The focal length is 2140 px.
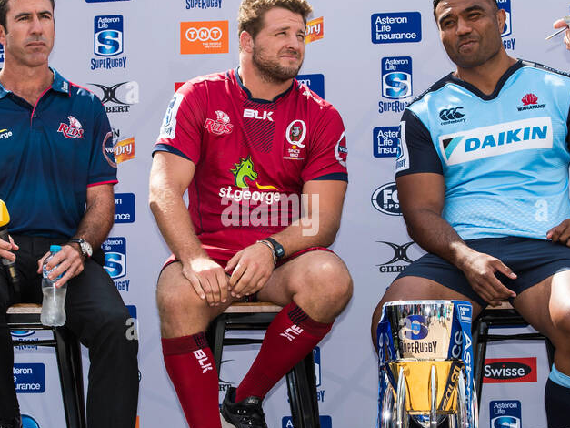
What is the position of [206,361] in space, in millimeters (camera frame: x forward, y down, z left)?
(6460, 445, 236)

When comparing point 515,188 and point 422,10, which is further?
point 422,10

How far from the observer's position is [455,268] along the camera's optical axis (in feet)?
23.2

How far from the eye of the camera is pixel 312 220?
22.9 feet

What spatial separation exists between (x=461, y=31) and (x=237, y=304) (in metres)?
1.35

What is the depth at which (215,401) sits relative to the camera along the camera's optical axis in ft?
21.2

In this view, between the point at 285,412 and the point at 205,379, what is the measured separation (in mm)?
2475

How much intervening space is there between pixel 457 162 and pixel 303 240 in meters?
0.74

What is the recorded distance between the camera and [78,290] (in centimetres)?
669

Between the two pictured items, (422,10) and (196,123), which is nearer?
(196,123)

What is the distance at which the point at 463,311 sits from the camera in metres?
5.28

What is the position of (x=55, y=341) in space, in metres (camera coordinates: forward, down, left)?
(7.06, 0.42, 0.76)

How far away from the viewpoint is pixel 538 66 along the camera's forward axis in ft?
25.2

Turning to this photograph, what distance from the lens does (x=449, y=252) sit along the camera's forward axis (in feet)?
22.9

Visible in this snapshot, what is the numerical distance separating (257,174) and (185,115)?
0.32 metres

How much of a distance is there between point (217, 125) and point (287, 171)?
28cm

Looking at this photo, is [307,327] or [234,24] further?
[234,24]

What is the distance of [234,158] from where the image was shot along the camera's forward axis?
7219 mm

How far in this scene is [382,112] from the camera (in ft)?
28.8

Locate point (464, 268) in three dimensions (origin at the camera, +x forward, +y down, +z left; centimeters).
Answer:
(687, 17, -57)

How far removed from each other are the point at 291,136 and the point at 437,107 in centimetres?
60
